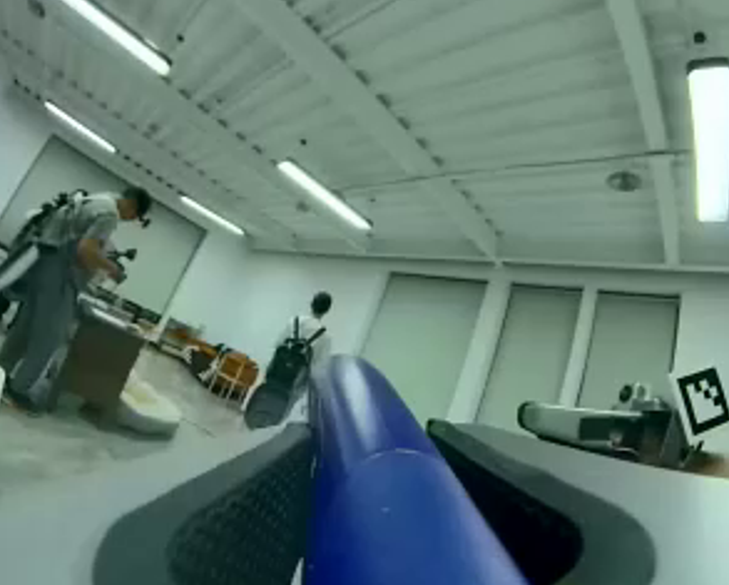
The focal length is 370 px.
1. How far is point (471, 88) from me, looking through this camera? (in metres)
2.038
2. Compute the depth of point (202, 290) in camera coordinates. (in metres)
5.894
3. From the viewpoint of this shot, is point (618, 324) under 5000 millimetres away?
Yes
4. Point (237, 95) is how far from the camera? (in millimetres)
2985
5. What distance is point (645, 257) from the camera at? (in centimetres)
277.1
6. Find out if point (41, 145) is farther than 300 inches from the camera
No
